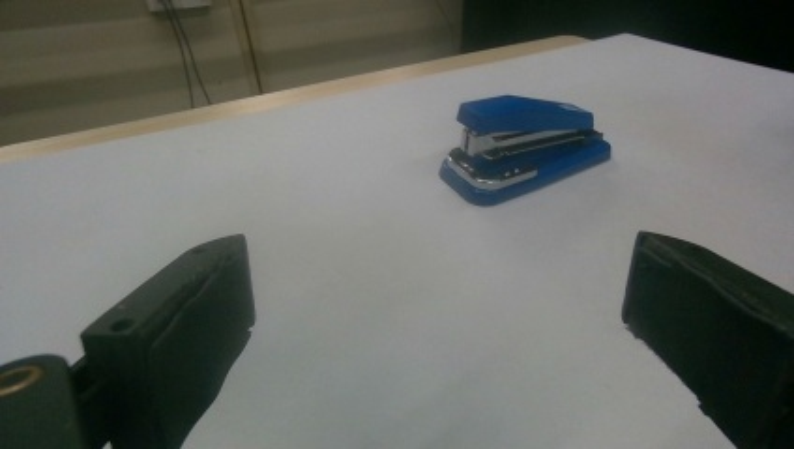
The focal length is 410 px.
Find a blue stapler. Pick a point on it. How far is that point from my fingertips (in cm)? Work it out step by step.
Where the fingertips would meet: at (432, 251), depth ~ 11.4 cm
Blue stapler: at (530, 141), depth ~ 28.8 cm
Forward = object depth - fingertip depth = 28.8 - 11.4 = 17.4 cm
Right of the fingertips ~ 8.5 cm
Down from the fingertips ~ -6.7 cm
Distance = sqrt(forward**2 + right**2 + down**2) = sqrt(17.4**2 + 8.5**2 + (-6.7)**2) = 20.5 cm
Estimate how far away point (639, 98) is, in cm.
40.9
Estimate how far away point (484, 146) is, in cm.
27.4
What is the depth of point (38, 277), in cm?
22.8
